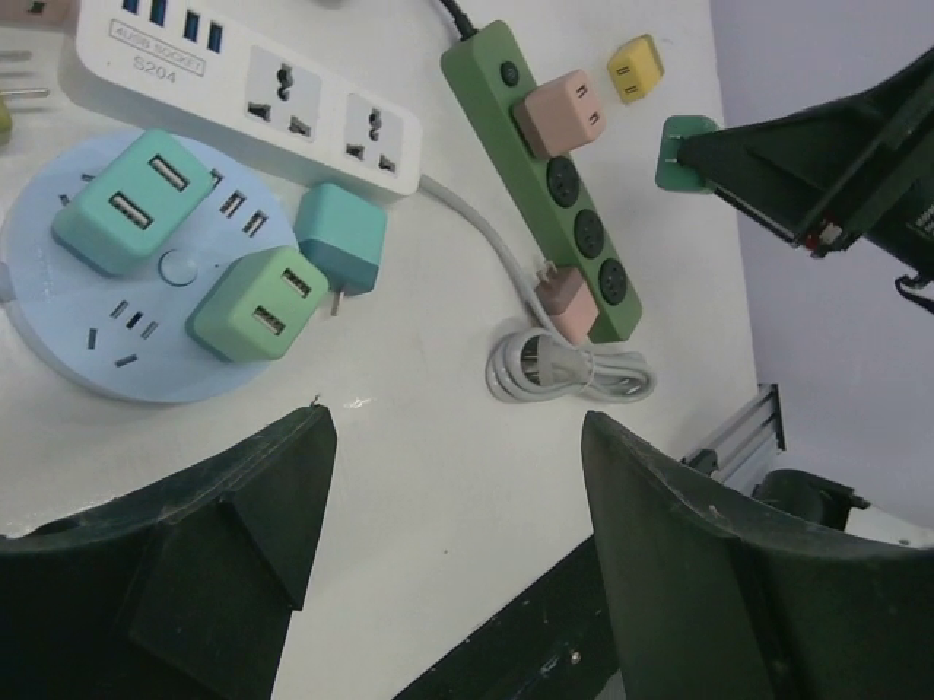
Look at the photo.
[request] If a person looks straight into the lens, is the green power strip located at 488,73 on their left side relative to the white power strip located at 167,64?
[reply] yes
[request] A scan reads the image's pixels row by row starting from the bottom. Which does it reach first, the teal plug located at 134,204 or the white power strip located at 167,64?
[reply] the teal plug
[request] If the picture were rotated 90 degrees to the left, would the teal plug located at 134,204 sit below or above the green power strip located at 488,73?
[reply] below
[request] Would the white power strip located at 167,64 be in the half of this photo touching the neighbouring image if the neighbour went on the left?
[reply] yes
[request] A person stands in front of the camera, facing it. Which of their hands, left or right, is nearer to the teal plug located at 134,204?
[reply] right
